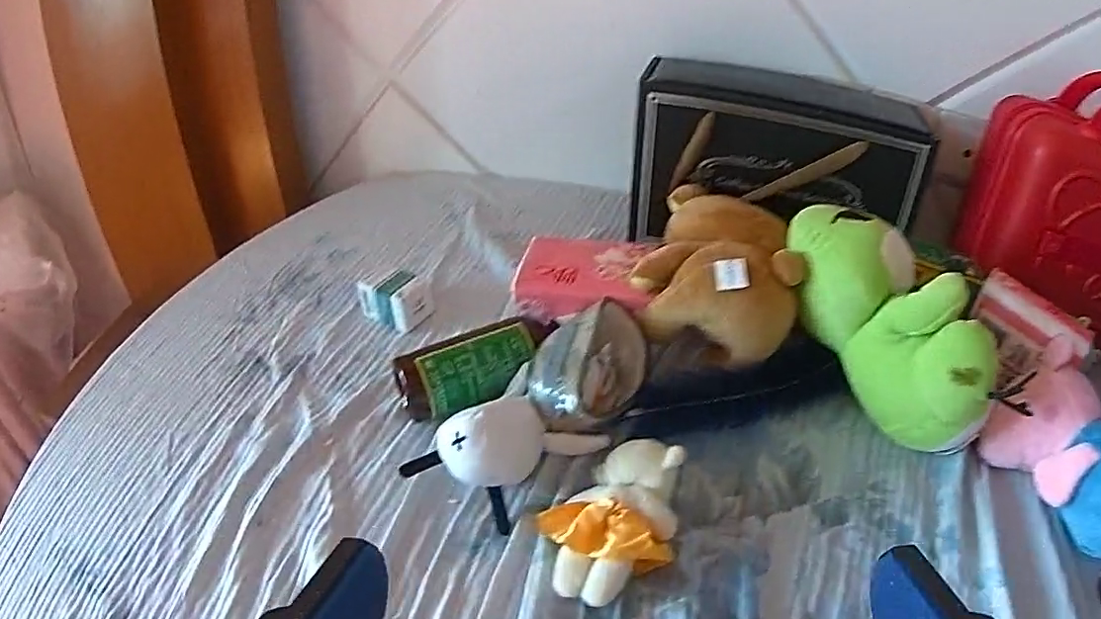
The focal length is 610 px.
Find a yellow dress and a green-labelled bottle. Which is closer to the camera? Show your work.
Yellow dress: pixel (614, 526), depth ≈ 32.8 cm
Green-labelled bottle: pixel (467, 362), depth ≈ 40.4 cm
Depths: 32.8 < 40.4
Closer to the camera: yellow dress
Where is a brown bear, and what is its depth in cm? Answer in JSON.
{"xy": [724, 290], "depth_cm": 38.4}
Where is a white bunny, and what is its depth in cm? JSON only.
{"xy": [486, 443], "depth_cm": 34.5}
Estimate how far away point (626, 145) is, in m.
0.645
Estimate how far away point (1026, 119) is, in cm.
41.8
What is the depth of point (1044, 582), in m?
0.330
